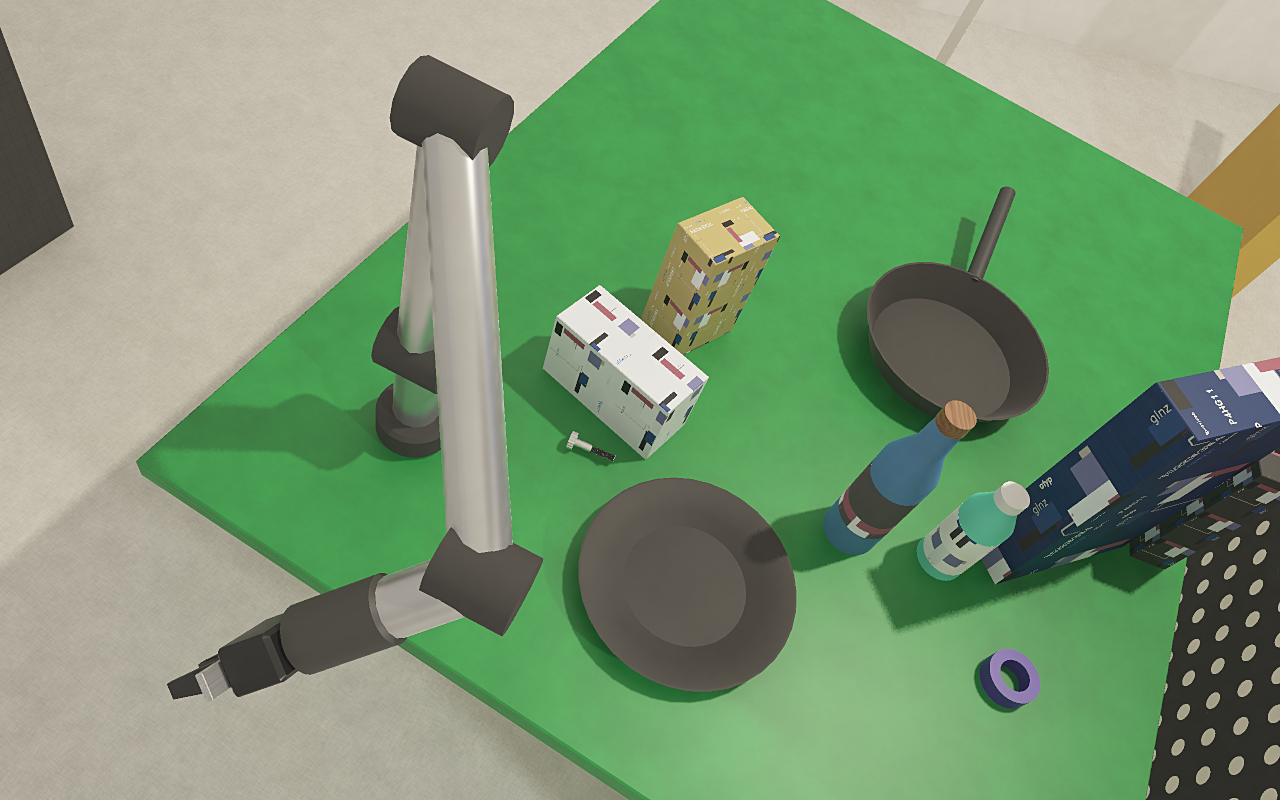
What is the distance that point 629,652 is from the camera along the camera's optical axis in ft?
2.756

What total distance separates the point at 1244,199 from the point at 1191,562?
1.343m

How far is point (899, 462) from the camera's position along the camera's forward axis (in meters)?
0.856

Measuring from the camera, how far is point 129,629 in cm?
149.6

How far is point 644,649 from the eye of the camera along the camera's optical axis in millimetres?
850

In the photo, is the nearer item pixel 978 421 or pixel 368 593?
pixel 368 593

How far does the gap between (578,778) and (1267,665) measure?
1017 millimetres

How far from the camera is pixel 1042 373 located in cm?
113.4

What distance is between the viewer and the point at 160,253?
190.3cm

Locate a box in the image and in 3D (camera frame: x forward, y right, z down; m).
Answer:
(1144, 467), at (0.801, 0.437, 0.059)

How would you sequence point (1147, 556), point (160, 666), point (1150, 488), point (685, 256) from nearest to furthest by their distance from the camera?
point (1150, 488) < point (685, 256) < point (1147, 556) < point (160, 666)

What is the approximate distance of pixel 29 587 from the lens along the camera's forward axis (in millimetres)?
1495

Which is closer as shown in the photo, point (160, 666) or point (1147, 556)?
point (1147, 556)

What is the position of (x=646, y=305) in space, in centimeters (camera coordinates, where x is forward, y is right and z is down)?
(105.3, 0.7, -10.8)

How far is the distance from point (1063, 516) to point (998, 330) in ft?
1.212

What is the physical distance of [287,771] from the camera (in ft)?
4.718

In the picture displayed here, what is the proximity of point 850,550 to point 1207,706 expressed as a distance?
0.692m

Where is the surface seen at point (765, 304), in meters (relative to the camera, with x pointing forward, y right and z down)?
(1.143, 0.155, -0.118)
